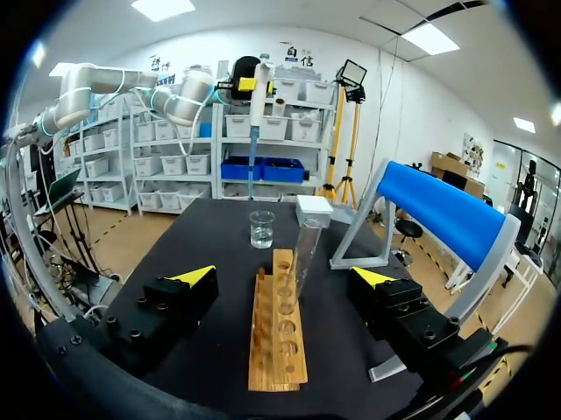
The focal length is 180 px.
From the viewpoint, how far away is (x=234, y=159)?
2205 millimetres

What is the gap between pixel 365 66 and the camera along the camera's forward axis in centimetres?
186.0

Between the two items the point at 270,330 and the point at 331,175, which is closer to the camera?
the point at 270,330

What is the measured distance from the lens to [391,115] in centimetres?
216.3

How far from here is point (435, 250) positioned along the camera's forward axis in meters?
1.742

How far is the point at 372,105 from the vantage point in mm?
2083

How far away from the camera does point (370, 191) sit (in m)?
0.347

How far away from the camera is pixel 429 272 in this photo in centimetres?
138.4

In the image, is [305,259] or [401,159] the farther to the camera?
[401,159]

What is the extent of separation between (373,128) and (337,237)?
229.9cm

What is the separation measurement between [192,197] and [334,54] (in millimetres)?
2567

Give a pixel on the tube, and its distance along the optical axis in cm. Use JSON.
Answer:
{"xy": [304, 255], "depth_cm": 19.0}

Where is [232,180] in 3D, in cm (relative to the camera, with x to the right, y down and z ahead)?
(-52.5, -24.9, 182.4)

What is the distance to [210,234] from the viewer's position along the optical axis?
1.662 ft

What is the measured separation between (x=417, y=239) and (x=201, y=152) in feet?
10.070

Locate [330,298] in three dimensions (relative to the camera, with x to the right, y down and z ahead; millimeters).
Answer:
(91, 188, 329)

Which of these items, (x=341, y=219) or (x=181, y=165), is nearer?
(x=341, y=219)

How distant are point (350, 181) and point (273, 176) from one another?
2.882 ft
